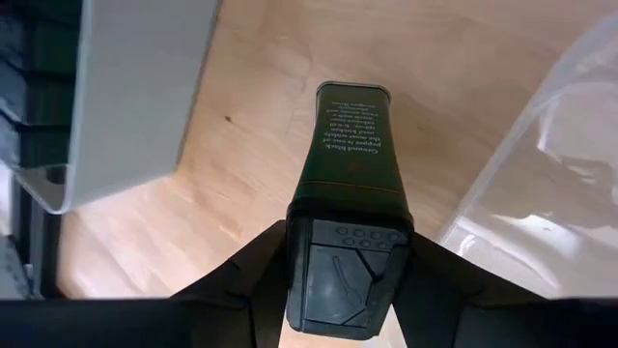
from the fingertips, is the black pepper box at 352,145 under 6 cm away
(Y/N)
Y
